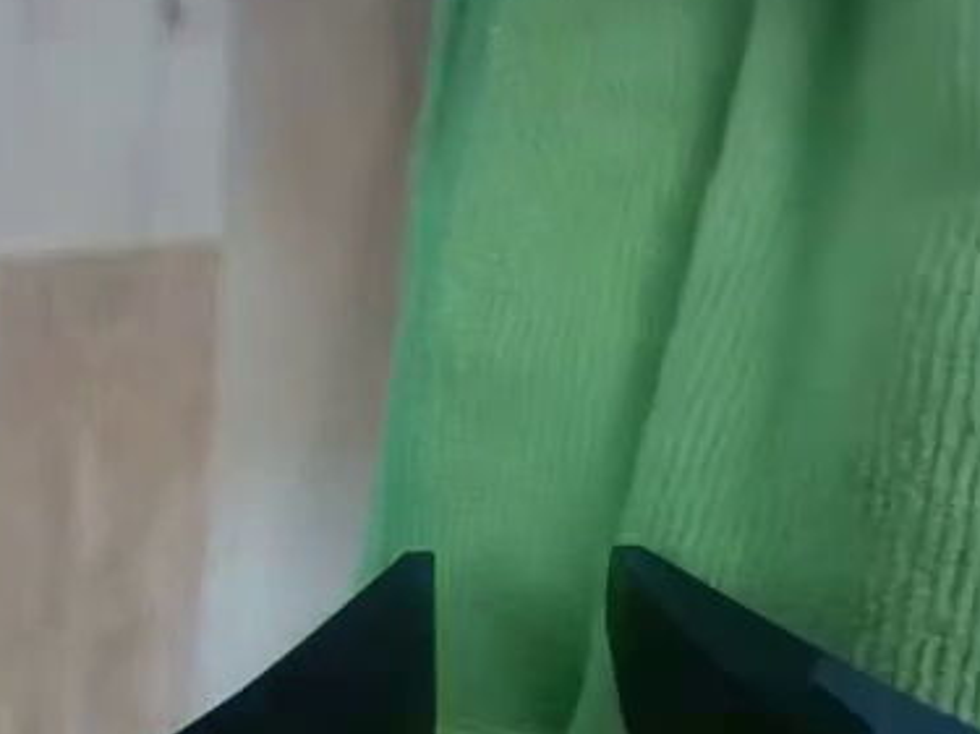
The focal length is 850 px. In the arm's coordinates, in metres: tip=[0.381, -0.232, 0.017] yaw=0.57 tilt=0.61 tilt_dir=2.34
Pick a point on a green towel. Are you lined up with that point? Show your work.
Green towel: pixel (753, 338)
Where the gripper would land, going straight down: (518, 589)
Gap right in the picture ≈ 0.032 m
Gap up in the picture ≈ 0.032 m
Picture right, in the arm's axes = (cos(yaw), sin(yaw)) = (cos(0.57), sin(0.57)) = (0.842, 0.540)
Picture up, in the arm's axes = (-sin(yaw), cos(yaw)) = (-0.540, 0.842)
Move = gap right * picture right + gap up * picture up = 0.032 * (0.842, 0.540) + 0.032 * (-0.540, 0.842) = (0.010, 0.044) m
New position = tip + move = (0.381, -0.232) + (0.010, 0.044) = (0.391, -0.188) m
Distance to move = sqrt(0.010^2 + 0.044^2) = 0.045 m
Lined up (within 0.02 m)? 0.045 >= 0.02, so no
